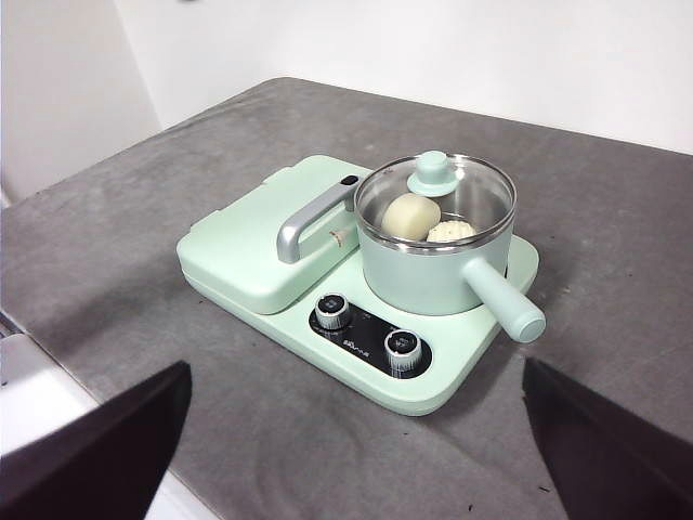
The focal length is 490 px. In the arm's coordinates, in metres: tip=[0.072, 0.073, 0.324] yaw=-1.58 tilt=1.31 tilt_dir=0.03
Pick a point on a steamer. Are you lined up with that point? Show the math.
Steamer: at (427, 272)
Going straight down, the gripper lands: below the image
Error right in the image ~ 0.039 m
Error up in the image ~ 0.264 m
Image right, in the arm's axes = (cos(yaw), sin(yaw)) = (cos(-1.58), sin(-1.58)) = (-0.009, -1.000)
Image up, in the arm's axes = (-sin(yaw), cos(yaw)) = (1.000, -0.009)
Move = error right * image right + error up * image up = 0.039 * (-0.009, -1.000) + 0.264 * (1.000, -0.009) = (0.264, -0.041) m
Goal = tip + move = (0.072, 0.073) + (0.264, -0.041) = (0.336, 0.032) m
Length of the move = sqrt(0.264**2 + (-0.041)**2) = 0.267 m
Lined up (within 0.02 m)? 0.267 >= 0.02, so no
